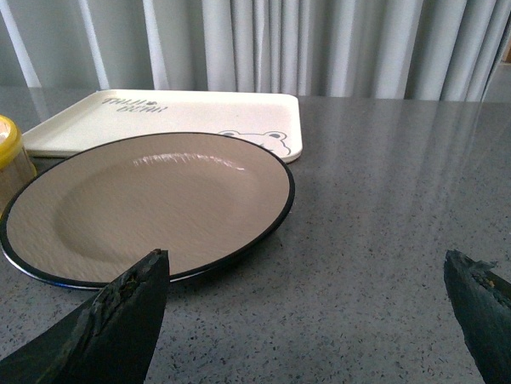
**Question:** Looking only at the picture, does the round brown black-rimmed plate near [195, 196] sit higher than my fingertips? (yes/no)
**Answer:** Yes.

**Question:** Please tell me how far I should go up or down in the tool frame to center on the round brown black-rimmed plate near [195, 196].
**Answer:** Down by 10.4 centimetres.

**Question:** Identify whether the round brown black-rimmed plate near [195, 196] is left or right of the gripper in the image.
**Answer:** Left.

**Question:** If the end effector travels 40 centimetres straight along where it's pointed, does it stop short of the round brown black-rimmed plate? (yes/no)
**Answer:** No.

